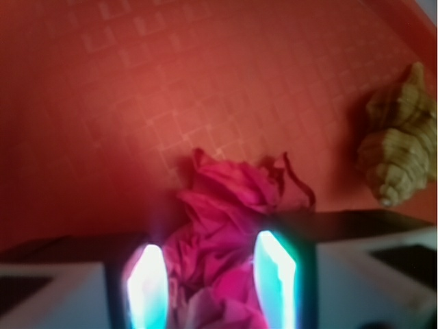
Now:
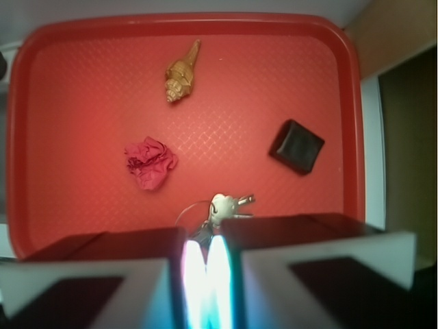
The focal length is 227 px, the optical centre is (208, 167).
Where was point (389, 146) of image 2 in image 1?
out of view
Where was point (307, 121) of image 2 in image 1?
out of view
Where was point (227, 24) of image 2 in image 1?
out of view
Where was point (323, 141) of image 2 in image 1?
out of view
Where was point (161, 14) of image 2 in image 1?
out of view
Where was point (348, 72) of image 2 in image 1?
out of view
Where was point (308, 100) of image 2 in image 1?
out of view
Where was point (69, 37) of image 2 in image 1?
out of view
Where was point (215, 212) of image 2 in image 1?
out of view
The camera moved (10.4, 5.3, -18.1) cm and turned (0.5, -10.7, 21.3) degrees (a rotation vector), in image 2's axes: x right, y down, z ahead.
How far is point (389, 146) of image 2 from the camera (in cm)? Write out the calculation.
Same point in image 1: out of view, so can't triangulate
Depth by eye ≈ 25.2 cm
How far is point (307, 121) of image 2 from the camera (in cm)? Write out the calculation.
Same point in image 1: out of view, so can't triangulate
Depth by eye ≈ 25.0 cm
